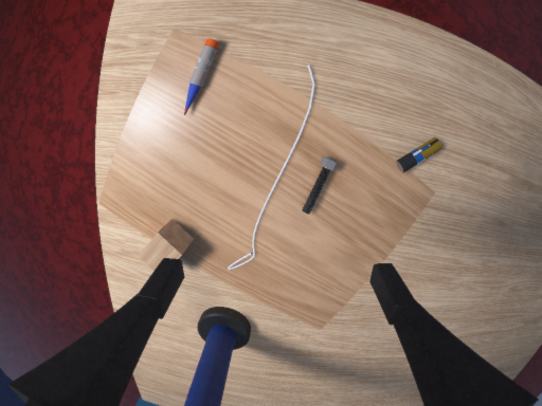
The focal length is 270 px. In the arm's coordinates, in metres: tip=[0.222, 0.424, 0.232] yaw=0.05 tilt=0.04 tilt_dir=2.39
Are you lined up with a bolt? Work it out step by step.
Bolt: at (320, 183)
Going straight down, the gripper lands at: (284, 170)
Offset right in the image ~ 0.043 m
Offset up in the image ~ -0.012 m
Image right, in the arm's axes = (cos(yaw), sin(yaw)) = (cos(0.05), sin(0.05)) = (0.999, 0.050)
Image up, in the arm's axes = (-sin(yaw), cos(yaw)) = (-0.050, 0.999)
Move = offset right * image right + offset up * image up = 0.043 * (0.999, 0.050) + (-0.012) * (-0.050, 0.999) = (0.044, -0.010) m
Goal = tip + move = (0.222, 0.424) + (0.044, -0.010) = (0.266, 0.414) m
Distance to move = sqrt(0.044**2 + (-0.010)**2) = 0.045 m
Lined up (within 0.02 m)? 0.045 >= 0.02, so no
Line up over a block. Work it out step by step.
Block: at (166, 244)
Going straight down, the gripper lands at: (284, 170)
Offset right in the image ~ -0.146 m
Offset up in the image ~ -0.088 m
Image right, in the arm's axes = (cos(yaw), sin(yaw)) = (cos(0.05), sin(0.05)) = (0.999, 0.050)
Image up, in the arm's axes = (-sin(yaw), cos(yaw)) = (-0.050, 0.999)
Move = offset right * image right + offset up * image up = -0.146 * (0.999, 0.050) + (-0.088) * (-0.050, 0.999) = (-0.141, -0.095) m
Goal = tip + move = (0.222, 0.424) + (-0.141, -0.095) = (0.081, 0.329) m
Distance to move = sqrt((-0.141)**2 + (-0.095)**2) = 0.170 m
Lined up before the move (within 0.02 m)? 0.170 >= 0.02, so no
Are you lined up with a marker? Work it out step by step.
Marker: at (201, 70)
Going straight down, the gripper lands at: (284, 170)
Offset right in the image ~ -0.100 m
Offset up in the image ~ 0.124 m
Image right, in the arm's axes = (cos(yaw), sin(yaw)) = (cos(0.05), sin(0.05)) = (0.999, 0.050)
Image up, in the arm's axes = (-sin(yaw), cos(yaw)) = (-0.050, 0.999)
Move = offset right * image right + offset up * image up = -0.100 * (0.999, 0.050) + 0.124 * (-0.050, 0.999) = (-0.106, 0.119) m
Goal = tip + move = (0.222, 0.424) + (-0.106, 0.119) = (0.116, 0.543) m
Distance to move = sqrt((-0.106)**2 + 0.119**2) = 0.159 m
Lined up (within 0.02 m)? 0.159 >= 0.02, so no
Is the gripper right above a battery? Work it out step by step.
Battery: at (418, 154)
Going straight down, the gripper lands at: (284, 170)
Offset right in the image ~ 0.169 m
Offset up in the image ~ 0.032 m
Image right, in the arm's axes = (cos(yaw), sin(yaw)) = (cos(0.05), sin(0.05)) = (0.999, 0.050)
Image up, in the arm's axes = (-sin(yaw), cos(yaw)) = (-0.050, 0.999)
Move = offset right * image right + offset up * image up = 0.169 * (0.999, 0.050) + 0.032 * (-0.050, 0.999) = (0.167, 0.040) m
Goal = tip + move = (0.222, 0.424) + (0.167, 0.040) = (0.389, 0.464) m
Distance to move = sqrt(0.167**2 + 0.040**2) = 0.172 m
Lined up (within 0.02 m)? 0.172 >= 0.02, so no
